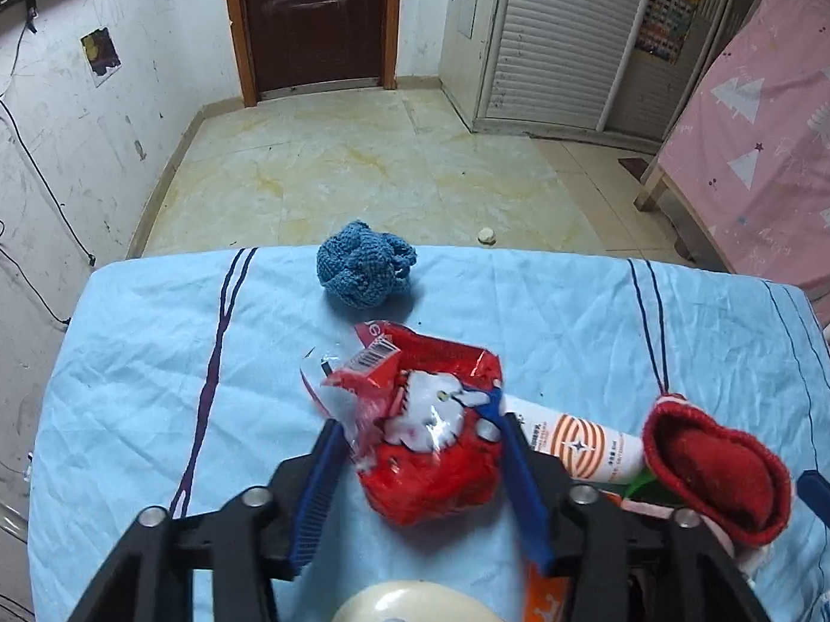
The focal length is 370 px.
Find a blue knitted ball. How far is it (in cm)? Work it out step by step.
Pixel: (366, 270)
Opposite edges: (319, 246), (404, 286)
Size in the image = sqrt((404 - 319)^2 + (286 - 246)^2) = 94 px
True size ≈ 3.8 cm
Depth = focal length * true size / size in the image = 370 * 3.8 / 94 = 15.0 cm
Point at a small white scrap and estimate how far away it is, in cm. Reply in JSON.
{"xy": [487, 235], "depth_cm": 123.9}
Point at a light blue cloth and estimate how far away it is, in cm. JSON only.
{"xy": [148, 377], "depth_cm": 12.9}
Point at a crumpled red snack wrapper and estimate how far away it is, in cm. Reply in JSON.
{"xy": [429, 443], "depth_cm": 10.4}
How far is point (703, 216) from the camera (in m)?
1.06
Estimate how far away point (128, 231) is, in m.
1.01
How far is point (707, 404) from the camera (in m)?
0.14
